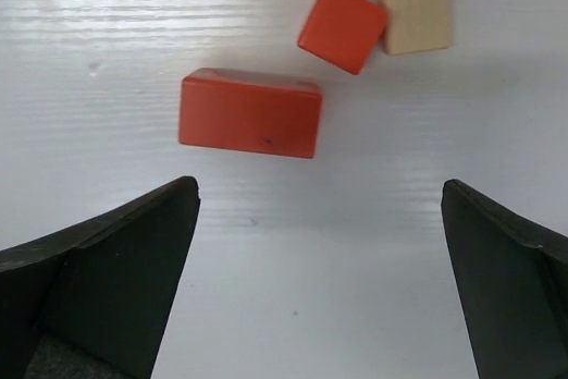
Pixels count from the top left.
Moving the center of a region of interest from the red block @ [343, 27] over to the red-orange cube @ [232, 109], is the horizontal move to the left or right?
left
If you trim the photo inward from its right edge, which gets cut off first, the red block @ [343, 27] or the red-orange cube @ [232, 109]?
the red block
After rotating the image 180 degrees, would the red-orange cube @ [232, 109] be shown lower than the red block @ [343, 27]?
no
